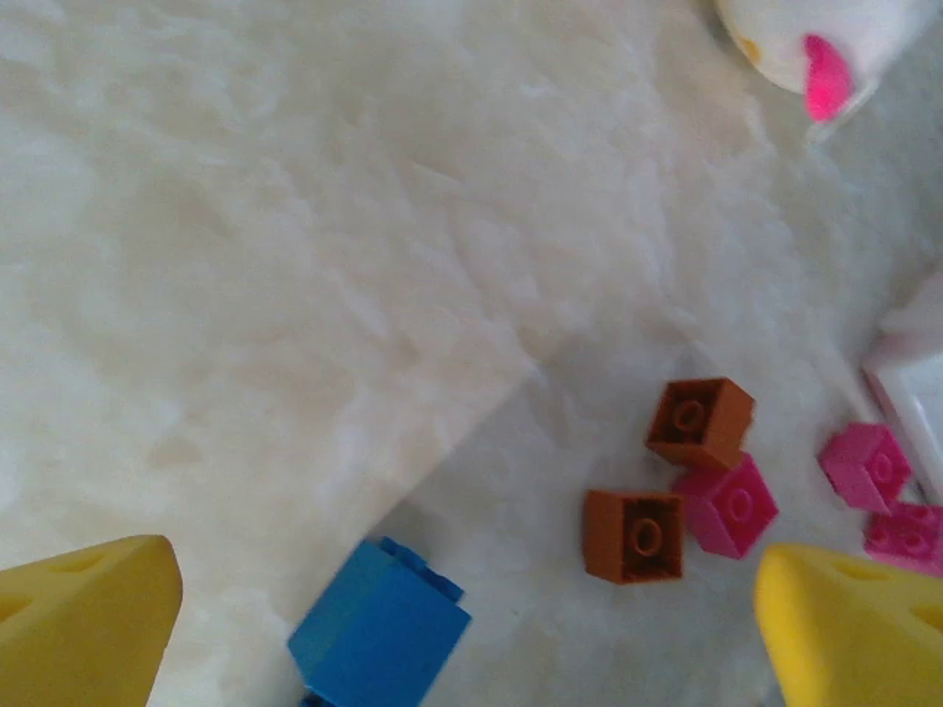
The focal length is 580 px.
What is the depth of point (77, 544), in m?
0.155
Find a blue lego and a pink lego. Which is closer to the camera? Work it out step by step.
Blue lego: pixel (374, 641), depth: about 15.6 cm
Pink lego: pixel (728, 504), depth: about 23.4 cm
Comparison: 15.6 < 23.4
Closer to the camera: blue lego
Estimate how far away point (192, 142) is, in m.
0.178
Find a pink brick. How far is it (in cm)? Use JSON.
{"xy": [905, 538], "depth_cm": 28.9}
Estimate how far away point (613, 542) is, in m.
0.208
